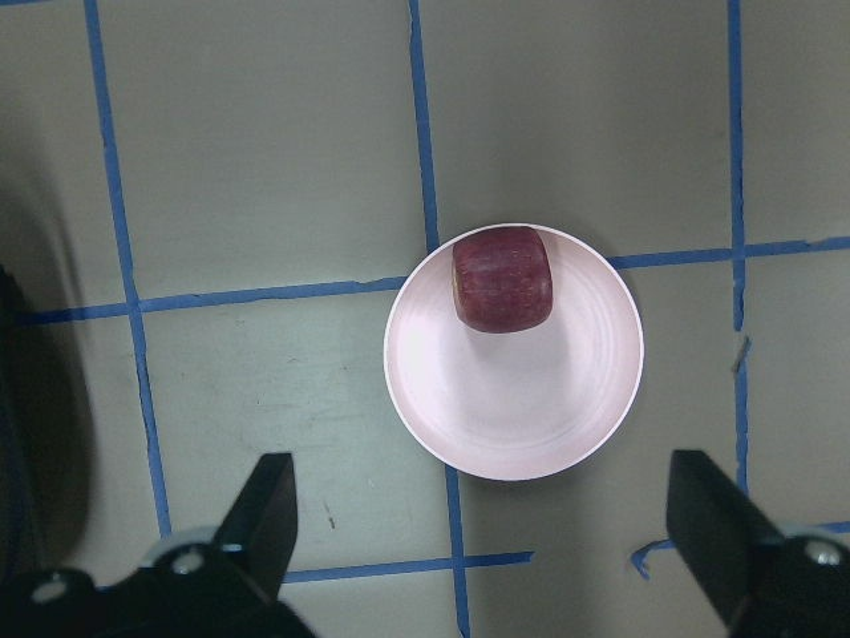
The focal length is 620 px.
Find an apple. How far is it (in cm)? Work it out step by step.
Position in the image: (500, 265)
Endpoints: (497, 227), (506, 332)
Span in the image = √((506 − 497)² + (332 − 227)²) = 105 px
Real span ≈ 7.3 cm
Distance = focal length × real span ÷ span in the image = 620 × 7.3 ÷ 105 = 43.1 cm
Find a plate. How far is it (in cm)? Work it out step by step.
Position in the image: (514, 406)
Endpoints: (384, 351), (643, 351)
Span in the image = 643 − 384 = 259 px
Real span ≈ 19.8 cm
Distance = focal length × real span ÷ span in the image = 620 × 19.8 ÷ 259 = 47.4 cm
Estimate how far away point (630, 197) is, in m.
0.484
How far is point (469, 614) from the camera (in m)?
0.527
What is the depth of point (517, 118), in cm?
47.6
